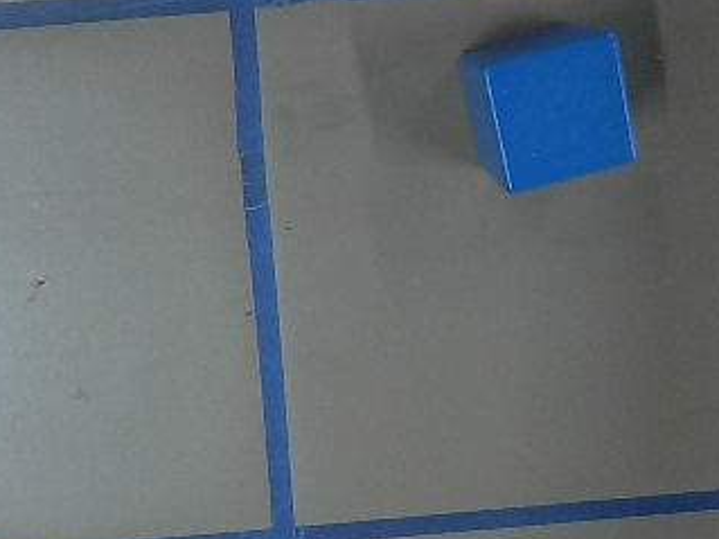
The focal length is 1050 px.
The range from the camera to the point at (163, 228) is 0.432 m.
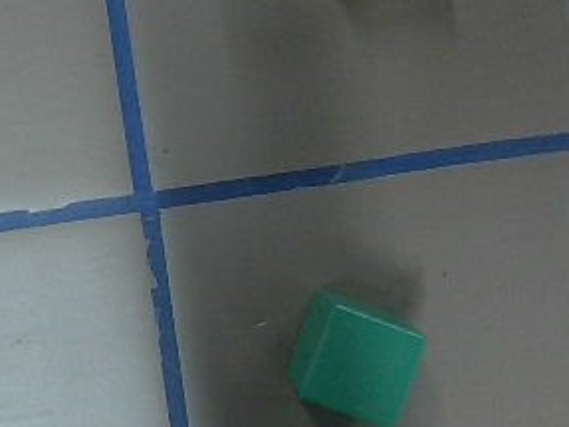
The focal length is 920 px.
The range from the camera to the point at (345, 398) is 0.454 m.
